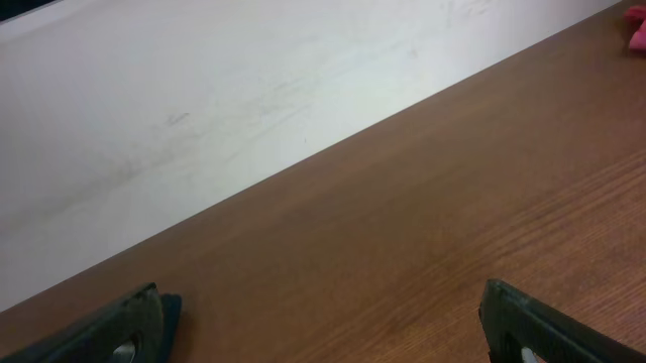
In this picture, how far from the camera is the point at 200,262? Round it. Tell me briefly.
47 centimeters or so.
Quick one: depth of the point at 443,95? Round it. Tell me briefly.
About 66 centimeters.
Of the two, the point at 424,61 and the point at 129,16, which is closest to the camera? Tell me briefly.
Looks like the point at 129,16.
the point at 624,186 further than 70 centimeters from cam
Return a boolean.
false
What distance is the point at 336,131 from the camera at? Round it. Answer in a sentence.
It's about 65 centimeters away.
How far is the point at 401,205 from where the picture was taken? Round it. Answer in a sentence.
It's about 41 centimeters away.
